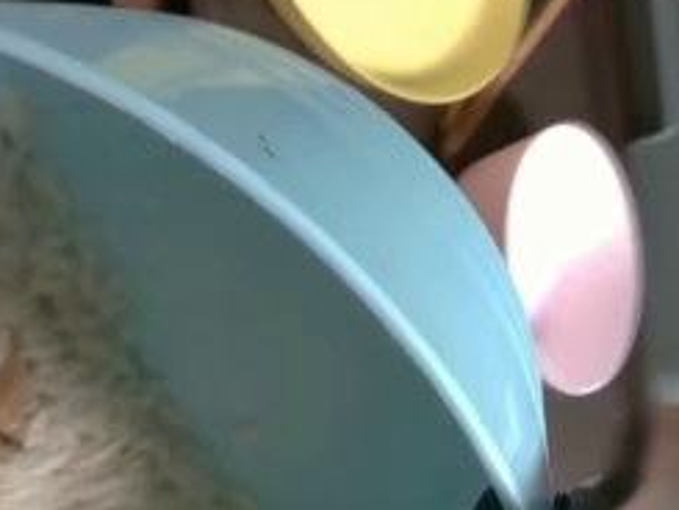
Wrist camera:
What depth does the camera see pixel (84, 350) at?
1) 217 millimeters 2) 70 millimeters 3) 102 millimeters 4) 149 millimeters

4

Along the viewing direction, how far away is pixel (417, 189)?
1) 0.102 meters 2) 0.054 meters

1

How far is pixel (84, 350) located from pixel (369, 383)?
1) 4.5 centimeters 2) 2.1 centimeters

1

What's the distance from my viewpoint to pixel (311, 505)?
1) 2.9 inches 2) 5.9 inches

2

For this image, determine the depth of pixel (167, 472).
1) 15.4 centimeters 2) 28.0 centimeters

1

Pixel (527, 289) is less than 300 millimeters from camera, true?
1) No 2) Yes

1

